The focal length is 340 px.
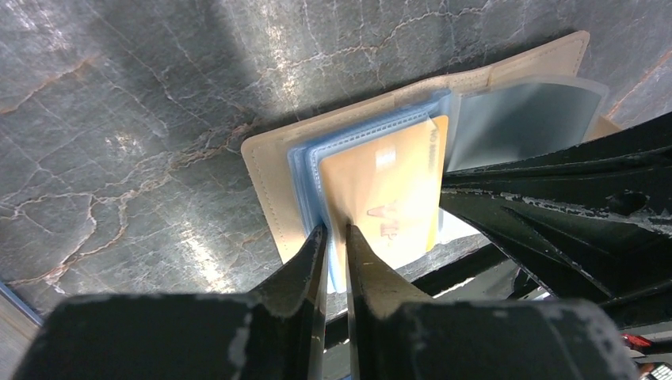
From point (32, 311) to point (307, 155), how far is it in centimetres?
11.1

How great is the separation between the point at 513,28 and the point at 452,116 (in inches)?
1.66

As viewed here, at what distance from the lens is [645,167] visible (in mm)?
103

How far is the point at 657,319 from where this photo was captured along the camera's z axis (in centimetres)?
10.7

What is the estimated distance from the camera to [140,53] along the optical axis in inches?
3.57

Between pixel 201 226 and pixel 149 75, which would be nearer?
pixel 149 75

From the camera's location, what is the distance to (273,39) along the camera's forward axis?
10.2cm

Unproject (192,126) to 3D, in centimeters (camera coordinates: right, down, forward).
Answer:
(-4.7, -2.1, 10.8)

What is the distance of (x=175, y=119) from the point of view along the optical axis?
0.104m

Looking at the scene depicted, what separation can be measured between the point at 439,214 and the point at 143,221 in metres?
0.134

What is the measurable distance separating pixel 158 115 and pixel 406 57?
0.085 meters

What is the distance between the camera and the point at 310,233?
0.136 metres

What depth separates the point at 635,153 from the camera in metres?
0.108

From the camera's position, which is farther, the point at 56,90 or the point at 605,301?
the point at 605,301

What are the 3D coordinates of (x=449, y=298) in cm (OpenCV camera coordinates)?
(8.5, 8.3, 26.8)

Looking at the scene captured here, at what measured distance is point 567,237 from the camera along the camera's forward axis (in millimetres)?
133

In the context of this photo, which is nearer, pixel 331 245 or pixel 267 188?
pixel 267 188
